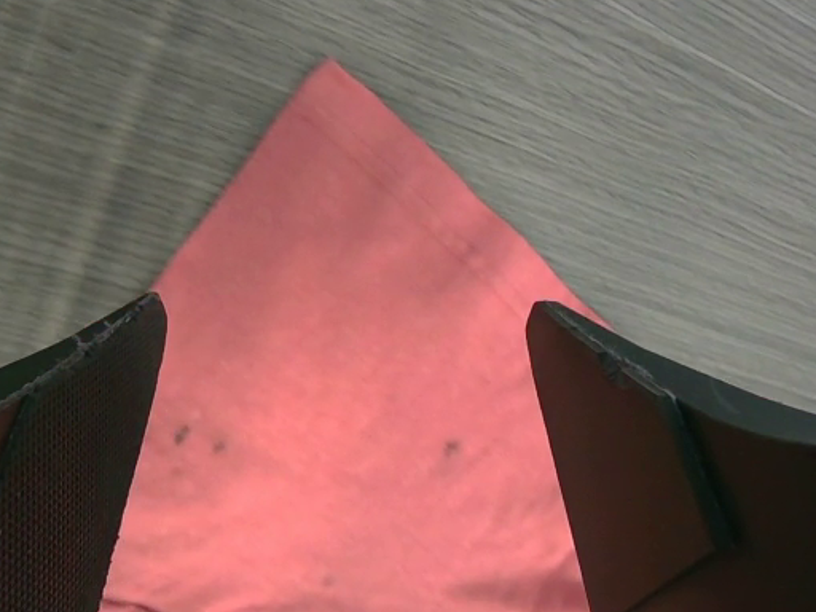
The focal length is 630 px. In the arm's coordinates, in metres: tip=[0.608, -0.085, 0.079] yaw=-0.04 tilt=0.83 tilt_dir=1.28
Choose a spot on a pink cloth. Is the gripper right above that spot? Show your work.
Pink cloth: pixel (345, 455)
Where the gripper would land: (308, 278)
Error right in the image ≈ 0.013 m
Error up in the image ≈ -0.062 m
Image right, in the arm's axes = (cos(yaw), sin(yaw)) = (cos(-0.04), sin(-0.04)) = (0.999, -0.040)
Image up, in the arm's axes = (-sin(yaw), cos(yaw)) = (0.040, 0.999)
Move = error right · image right + error up · image up = 0.013 · (0.999, -0.040) + (-0.062) · (0.040, 0.999) = (0.011, -0.062) m
Goal = tip + move = (0.608, -0.085) + (0.011, -0.062) = (0.619, -0.147) m
Length of the move = √(0.011² + (-0.062)²) = 0.063 m
Lined up (within 0.02 m)? 0.063 ≥ 0.02, so no
